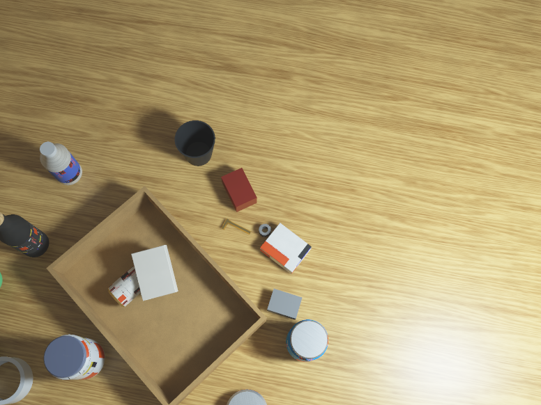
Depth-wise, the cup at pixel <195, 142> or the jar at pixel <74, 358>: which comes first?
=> the jar
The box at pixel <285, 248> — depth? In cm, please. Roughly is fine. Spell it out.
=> one hundred thirty-one centimetres
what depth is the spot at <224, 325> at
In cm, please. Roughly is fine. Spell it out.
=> one hundred twenty-nine centimetres
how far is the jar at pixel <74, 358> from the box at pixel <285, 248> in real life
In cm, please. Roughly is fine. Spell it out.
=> forty-eight centimetres
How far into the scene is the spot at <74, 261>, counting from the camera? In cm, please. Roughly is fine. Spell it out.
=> one hundred thirty-one centimetres
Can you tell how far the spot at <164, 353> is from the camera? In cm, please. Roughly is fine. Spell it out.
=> one hundred twenty-seven centimetres
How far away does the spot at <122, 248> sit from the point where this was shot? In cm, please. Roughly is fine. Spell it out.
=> one hundred thirty-three centimetres
